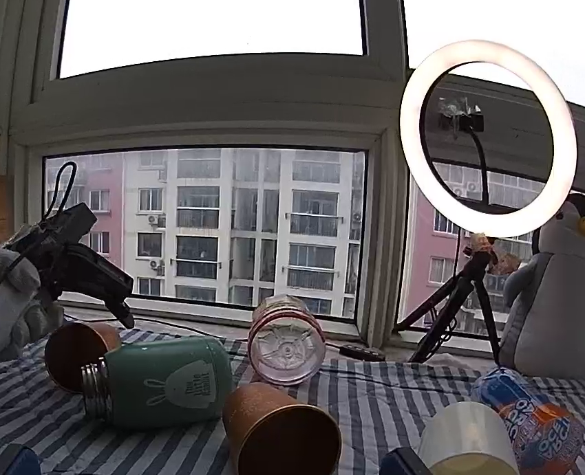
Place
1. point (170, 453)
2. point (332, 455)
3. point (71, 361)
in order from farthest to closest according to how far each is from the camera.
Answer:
point (71, 361)
point (170, 453)
point (332, 455)

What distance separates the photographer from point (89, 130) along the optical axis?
708 millimetres

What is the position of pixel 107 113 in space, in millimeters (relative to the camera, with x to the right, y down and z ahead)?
(-319, -239, 701)

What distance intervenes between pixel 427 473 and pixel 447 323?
0.50 metres

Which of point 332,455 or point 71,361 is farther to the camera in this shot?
point 71,361

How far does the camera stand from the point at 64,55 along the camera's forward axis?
28.94 inches

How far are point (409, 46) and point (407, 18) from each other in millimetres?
58

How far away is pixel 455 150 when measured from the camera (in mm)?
592

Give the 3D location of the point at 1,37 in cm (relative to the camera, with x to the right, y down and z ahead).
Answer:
(-57.4, -47.4, 68.4)

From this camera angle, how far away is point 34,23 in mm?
707

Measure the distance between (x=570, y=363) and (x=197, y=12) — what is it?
836 mm

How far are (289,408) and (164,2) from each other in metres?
0.76

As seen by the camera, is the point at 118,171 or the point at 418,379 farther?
the point at 118,171

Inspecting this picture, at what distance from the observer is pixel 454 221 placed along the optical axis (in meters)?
0.57

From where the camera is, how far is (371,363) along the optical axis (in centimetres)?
54.2

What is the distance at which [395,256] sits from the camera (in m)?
0.67

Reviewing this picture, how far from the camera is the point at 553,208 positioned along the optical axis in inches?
17.94

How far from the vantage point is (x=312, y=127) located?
66.3cm

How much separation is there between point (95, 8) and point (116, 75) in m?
0.20

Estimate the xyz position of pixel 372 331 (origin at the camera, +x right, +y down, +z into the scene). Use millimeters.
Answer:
(132, 147, 669)

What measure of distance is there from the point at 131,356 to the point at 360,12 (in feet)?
2.12

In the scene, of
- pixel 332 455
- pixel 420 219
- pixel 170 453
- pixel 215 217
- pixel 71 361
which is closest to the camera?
pixel 332 455

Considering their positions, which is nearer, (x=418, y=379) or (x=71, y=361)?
(x=71, y=361)
